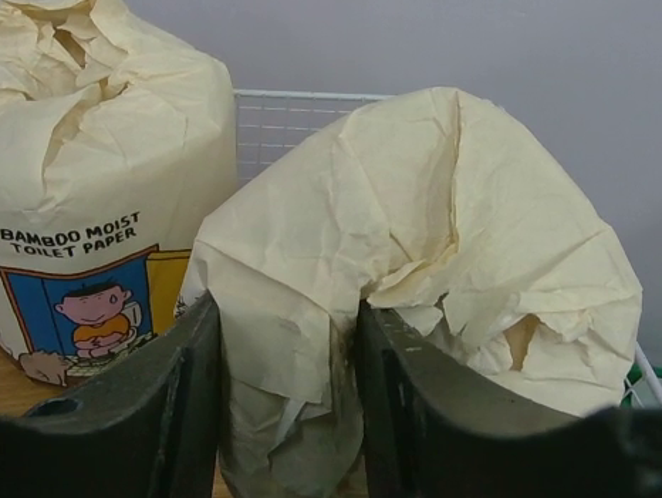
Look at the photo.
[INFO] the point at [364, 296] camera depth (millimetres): 127
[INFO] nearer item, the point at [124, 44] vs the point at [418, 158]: point at [418, 158]
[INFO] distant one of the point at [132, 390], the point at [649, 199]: point at [649, 199]
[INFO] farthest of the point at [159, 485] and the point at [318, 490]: point at [318, 490]
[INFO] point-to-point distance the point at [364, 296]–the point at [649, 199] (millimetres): 546
